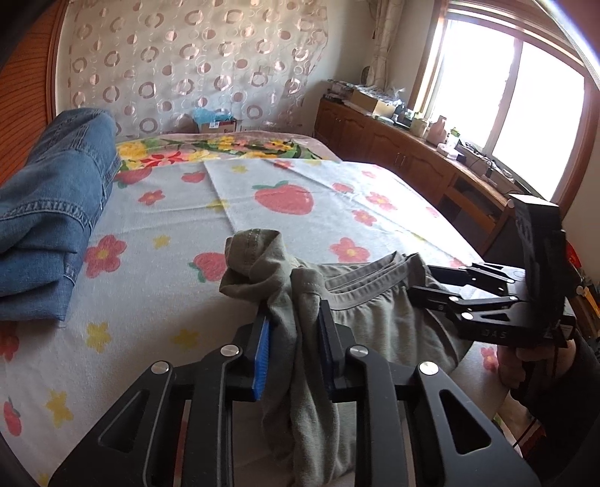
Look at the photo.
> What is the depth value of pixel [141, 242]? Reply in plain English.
18.9 centimetres or so.
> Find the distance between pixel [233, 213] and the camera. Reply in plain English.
I'd estimate 24.4 centimetres.
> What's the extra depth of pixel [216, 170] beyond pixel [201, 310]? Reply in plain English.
Around 15.2 centimetres deeper.
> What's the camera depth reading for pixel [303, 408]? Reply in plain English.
Maybe 9.1 centimetres.
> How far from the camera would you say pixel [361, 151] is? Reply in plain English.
About 162.5 centimetres from the camera.
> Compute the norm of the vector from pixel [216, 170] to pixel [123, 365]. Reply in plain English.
I get 27.8 centimetres.
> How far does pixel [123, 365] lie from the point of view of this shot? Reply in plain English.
Pixel [123, 365] sits about 11.1 centimetres away.
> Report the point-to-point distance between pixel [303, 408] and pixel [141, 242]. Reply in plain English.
Somewhere around 19.7 centimetres.
